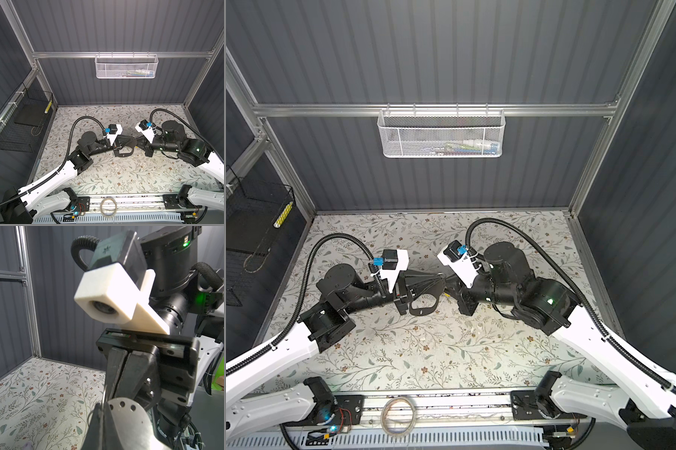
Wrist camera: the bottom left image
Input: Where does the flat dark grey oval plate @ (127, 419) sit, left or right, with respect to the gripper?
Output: Should be right.
